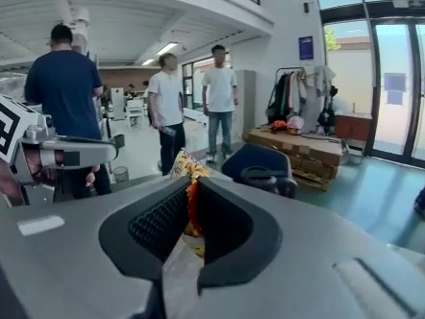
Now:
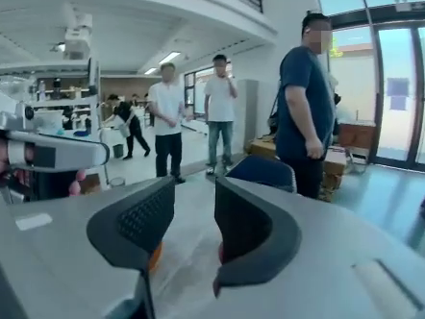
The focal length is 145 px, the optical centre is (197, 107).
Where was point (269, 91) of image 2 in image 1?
[267, 82]
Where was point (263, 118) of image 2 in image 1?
[262, 108]
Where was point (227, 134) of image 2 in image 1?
[226, 123]
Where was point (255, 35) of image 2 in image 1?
[252, 26]
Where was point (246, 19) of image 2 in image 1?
[243, 11]
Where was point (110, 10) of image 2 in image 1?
[106, 3]
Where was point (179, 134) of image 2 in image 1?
[180, 125]
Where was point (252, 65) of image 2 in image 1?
[249, 56]
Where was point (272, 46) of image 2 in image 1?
[269, 37]
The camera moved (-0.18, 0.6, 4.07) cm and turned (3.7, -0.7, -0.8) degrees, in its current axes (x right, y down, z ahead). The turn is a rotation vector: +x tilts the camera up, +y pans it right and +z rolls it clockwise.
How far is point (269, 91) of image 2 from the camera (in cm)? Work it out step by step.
Match in image 1: (267, 82)
Lens distortion: too large to triangulate
Depth ~ 305.6 cm
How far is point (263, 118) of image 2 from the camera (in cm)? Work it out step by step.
Match in image 1: (262, 108)
Lens distortion: small
With the camera's turn undone = (262, 108) rotated by (-3.7, 0.7, 0.8) degrees = (264, 118)
Parallax in x = 264 - 263 = 1 px, too small to triangulate
Depth ~ 322.2 cm
